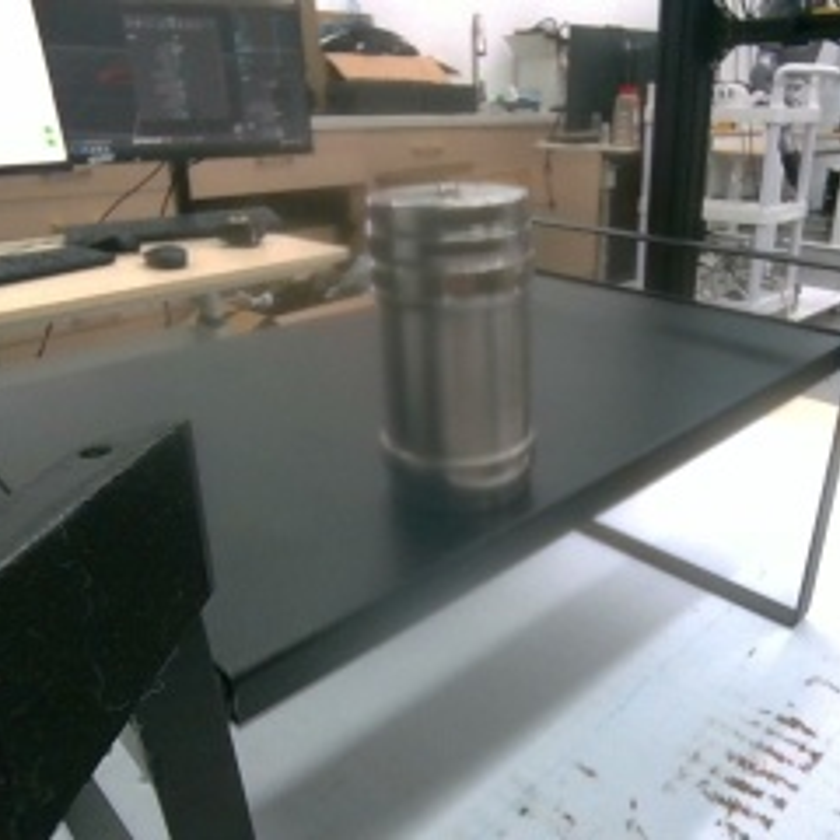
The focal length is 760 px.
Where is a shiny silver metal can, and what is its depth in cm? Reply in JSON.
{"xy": [446, 229], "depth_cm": 16.9}
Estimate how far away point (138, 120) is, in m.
1.521
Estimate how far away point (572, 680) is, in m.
0.352
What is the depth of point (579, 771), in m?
0.304
